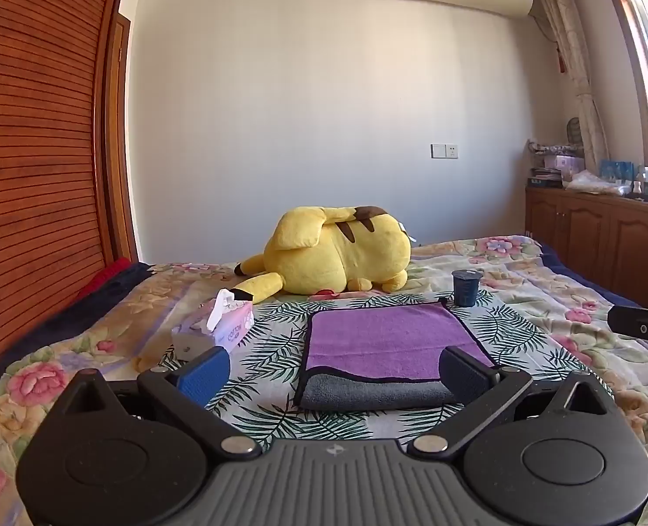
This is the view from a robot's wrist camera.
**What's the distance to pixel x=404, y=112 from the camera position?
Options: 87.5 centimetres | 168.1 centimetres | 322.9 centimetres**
168.1 centimetres

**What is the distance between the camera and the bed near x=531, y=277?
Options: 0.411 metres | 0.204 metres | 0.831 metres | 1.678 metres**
0.831 metres

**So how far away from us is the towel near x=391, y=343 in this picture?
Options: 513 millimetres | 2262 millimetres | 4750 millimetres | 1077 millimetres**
513 millimetres

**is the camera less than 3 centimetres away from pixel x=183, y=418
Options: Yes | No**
No

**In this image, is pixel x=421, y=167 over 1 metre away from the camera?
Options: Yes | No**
Yes

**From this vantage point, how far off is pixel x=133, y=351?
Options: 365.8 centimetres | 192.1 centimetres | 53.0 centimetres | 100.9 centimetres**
53.0 centimetres

